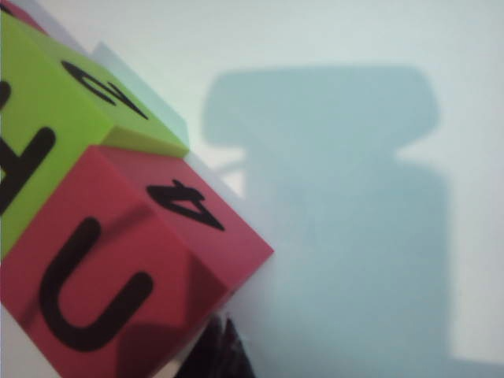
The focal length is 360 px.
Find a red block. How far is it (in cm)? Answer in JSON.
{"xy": [134, 251], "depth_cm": 8.7}
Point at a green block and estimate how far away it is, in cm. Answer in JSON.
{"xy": [65, 105], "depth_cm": 9.5}
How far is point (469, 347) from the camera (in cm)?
11.7
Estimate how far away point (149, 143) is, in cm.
11.3
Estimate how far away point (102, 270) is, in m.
0.088
